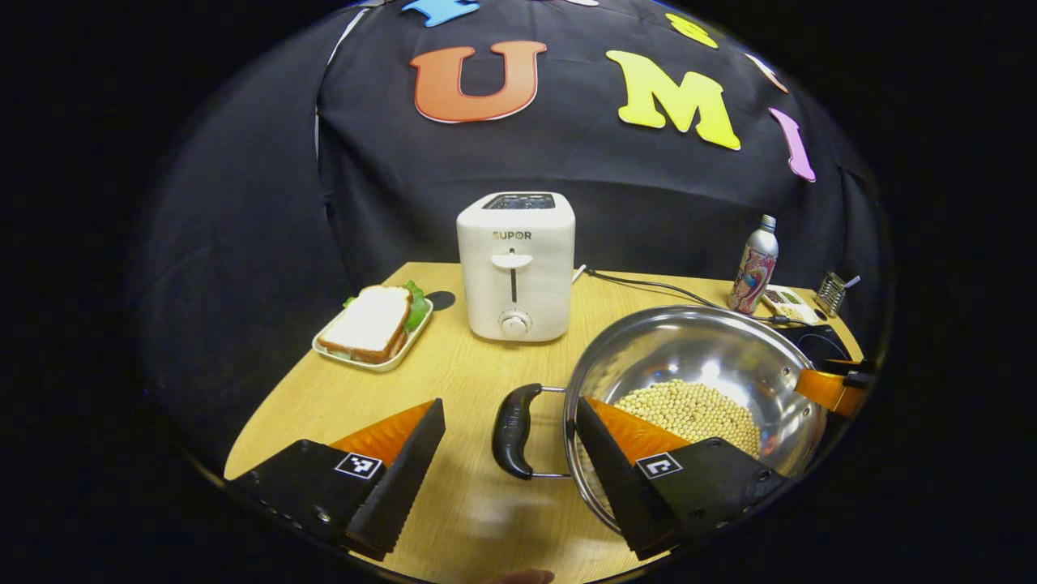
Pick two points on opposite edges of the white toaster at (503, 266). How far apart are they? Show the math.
Actual size ≈ 10.2 cm
Endpoints: (462, 266), (573, 266)
Size in pixels = 573 - 462 = 111 px
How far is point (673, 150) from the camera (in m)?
0.396
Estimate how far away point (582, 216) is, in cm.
50.4
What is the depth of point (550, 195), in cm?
33.8
